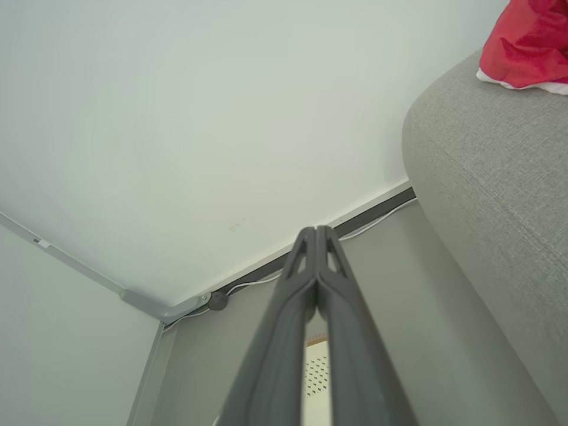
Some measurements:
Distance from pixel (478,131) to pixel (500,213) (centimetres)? 9.1cm
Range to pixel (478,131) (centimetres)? 25.8cm
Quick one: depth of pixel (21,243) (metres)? 0.690m
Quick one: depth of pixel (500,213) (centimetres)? 21.2cm
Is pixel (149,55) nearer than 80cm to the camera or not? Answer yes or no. yes
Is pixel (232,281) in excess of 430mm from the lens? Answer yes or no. yes
